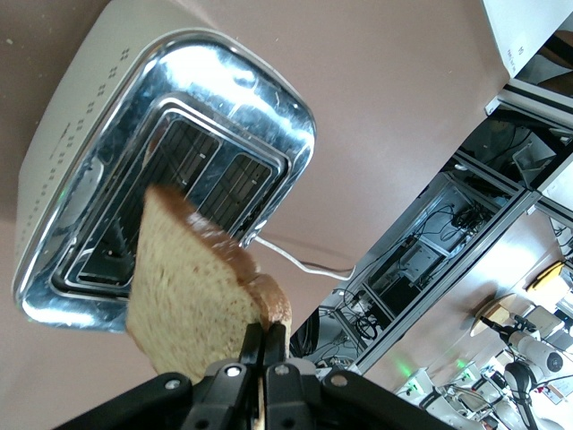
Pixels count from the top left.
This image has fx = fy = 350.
Operator: Distance of the bread slice at (193, 288) from the lens (centimeters)? Answer in a sentence.
Robot: The bread slice at (193, 288) appears at a camera distance of 17.9 cm.
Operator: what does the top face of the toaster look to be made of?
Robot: Shiny, chrome-like metal
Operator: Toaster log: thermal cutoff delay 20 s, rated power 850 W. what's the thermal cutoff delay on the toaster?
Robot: The toaster's thermal cutoff delay is 20 s.
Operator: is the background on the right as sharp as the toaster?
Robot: No, a bit softer
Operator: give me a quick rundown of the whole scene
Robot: A black gripper is holding a slice of bread up against a two-slot toaster on a plain tan surface. Off to the right there's a metal frame with electronics and cables, and a white robot arm further back.
Operator: Measure the straight-line distance from pixel (474, 163) to the bread slice at (193, 288). Report lengths in centimeters. Answer in a sentence.
Robot: As the crow flies, pixel (474, 163) to the bread slice at (193, 288) is 143.2 cm.
Operator: Next, the distance between pixel (350, 100) and pixel (524, 237). Report lengths in centimeters. Tell me briefly.
Robot: distance from pixel (350, 100) to pixel (524, 237) is roughly 120.3 cm
Operator: how far away is pixel (92, 236) from pixel (456, 121)
Report lengths in centimeters. Tell me briefly.
Robot: The distance separating pixel (456, 121) and pixel (92, 236) is roughly 64.8 cm.
